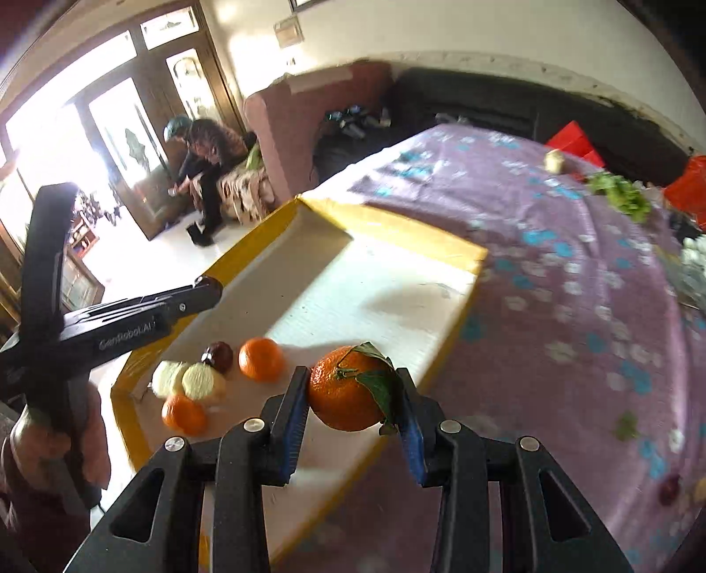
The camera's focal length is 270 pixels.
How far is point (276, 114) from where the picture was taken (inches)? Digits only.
37.8

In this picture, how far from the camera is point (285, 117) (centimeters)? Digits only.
99.8

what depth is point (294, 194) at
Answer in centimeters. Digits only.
131.1

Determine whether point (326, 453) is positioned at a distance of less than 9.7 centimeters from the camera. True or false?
False

